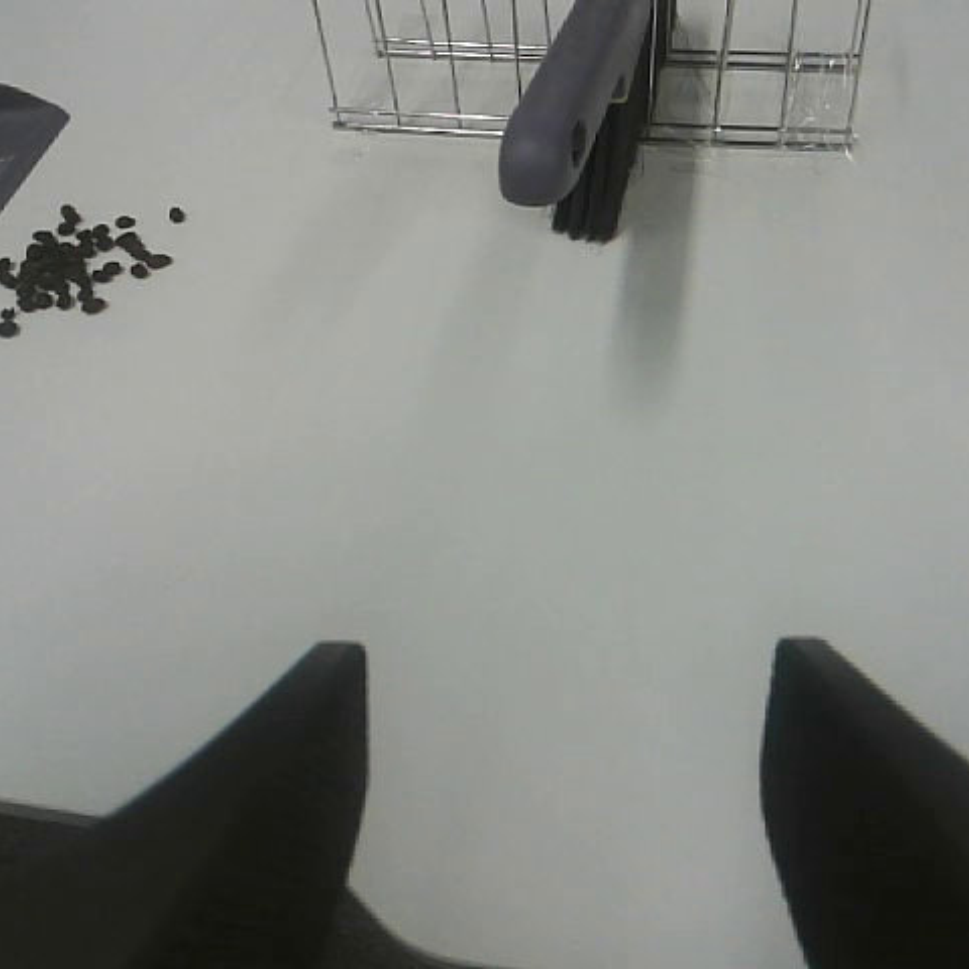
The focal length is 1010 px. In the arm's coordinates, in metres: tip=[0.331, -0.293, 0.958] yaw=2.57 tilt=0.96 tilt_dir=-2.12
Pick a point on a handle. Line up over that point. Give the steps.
Handle: pixel (588, 65)
Where the gripper would land: below the picture
Error right in the picture ≈ 0.011 m
Error up in the picture ≈ 0.297 m
Picture right, in the arm's axes = (cos(yaw), sin(yaw)) = (cos(2.57), sin(2.57)) = (-0.841, 0.541)
Picture up, in the arm's axes = (-sin(yaw), cos(yaw)) = (-0.541, -0.841)
Move = error right * picture right + error up * picture up = 0.011 * (-0.841, 0.541) + 0.297 * (-0.541, -0.841) = (-0.170, -0.244) m
Target = tip + move = (0.331, -0.293) + (-0.170, -0.244) = (0.161, -0.537) m
Length of the move = sqrt((-0.170)^2 + (-0.244)^2) = 0.297 m
Lined up to begin with (within 0.02 m)? 0.297 >= 0.02, so no
